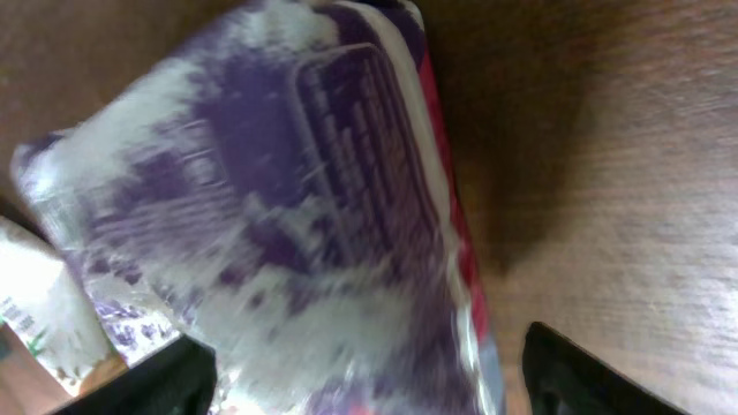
**Question:** For the purple pack, give the up-or-down offset from the gripper's boresight in the wrist image. Reply in plain English.
**Answer:** 1.6 inches up relative to the gripper axis.

**Question:** How far to the left or right of where the gripper is pointing is the purple pack? Reply in plain English.
**Answer:** Looks like 0.9 inches to the left.

**Question:** how far away is the purple pack from the camera in this shot
Reply in plain English.
**Answer:** Somewhere near 2.9 inches.

